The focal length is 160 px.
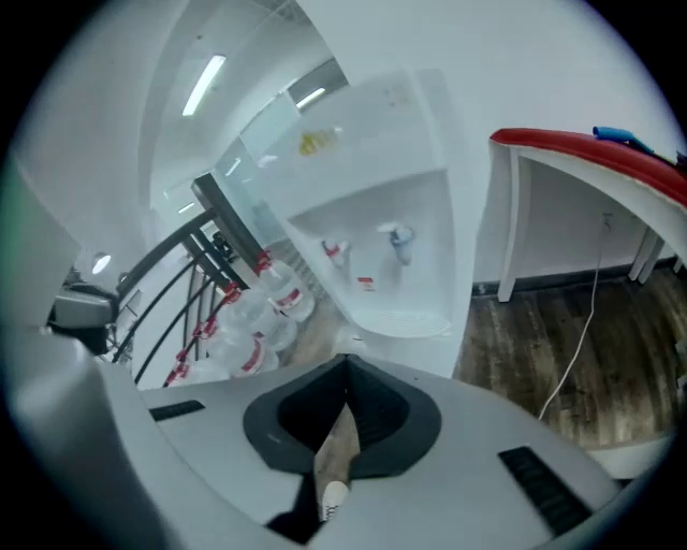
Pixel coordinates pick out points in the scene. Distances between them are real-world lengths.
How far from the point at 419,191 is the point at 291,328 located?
45.71 inches

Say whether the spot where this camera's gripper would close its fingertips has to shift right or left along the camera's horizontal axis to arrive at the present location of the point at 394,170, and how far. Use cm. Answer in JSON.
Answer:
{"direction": "right", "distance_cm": 5.9}

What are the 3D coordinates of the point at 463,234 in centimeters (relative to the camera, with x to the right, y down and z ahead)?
(14.3, -4.9, 16.9)

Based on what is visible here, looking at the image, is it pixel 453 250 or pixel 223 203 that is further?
pixel 223 203

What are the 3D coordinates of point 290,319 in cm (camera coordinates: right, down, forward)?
(-41.0, 33.1, 114.9)

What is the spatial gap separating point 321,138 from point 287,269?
3.290 feet

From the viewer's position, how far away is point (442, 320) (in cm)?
30.4

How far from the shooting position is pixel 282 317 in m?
1.10

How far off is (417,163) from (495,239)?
663 mm

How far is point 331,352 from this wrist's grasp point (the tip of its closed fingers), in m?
0.87

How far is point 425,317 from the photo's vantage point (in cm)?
32.7

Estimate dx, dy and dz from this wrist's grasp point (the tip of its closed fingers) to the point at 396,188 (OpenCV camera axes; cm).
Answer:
(6.5, -15.1, 6.0)

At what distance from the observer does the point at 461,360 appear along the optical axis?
1.814 ft

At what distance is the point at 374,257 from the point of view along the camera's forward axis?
0.28 metres

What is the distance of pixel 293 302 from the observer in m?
1.11

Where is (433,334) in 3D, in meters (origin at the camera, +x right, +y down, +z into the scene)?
(0.182, 0.124, 0.302)

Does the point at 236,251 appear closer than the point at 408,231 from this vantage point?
No

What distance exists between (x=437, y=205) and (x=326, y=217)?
0.15m

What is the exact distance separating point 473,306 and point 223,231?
1767 mm

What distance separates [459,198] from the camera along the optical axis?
0.470 ft

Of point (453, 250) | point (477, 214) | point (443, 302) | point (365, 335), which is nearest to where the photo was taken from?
point (477, 214)

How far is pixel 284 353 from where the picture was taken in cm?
100.4

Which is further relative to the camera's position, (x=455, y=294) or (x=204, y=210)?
(x=204, y=210)

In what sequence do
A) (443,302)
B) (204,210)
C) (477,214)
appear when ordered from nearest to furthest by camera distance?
(477,214)
(443,302)
(204,210)

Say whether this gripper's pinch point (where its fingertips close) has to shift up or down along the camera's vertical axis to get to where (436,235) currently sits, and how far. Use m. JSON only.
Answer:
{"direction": "up", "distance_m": 0.105}

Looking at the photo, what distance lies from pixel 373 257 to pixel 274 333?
97.9 centimetres

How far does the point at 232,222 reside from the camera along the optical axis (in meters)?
1.10
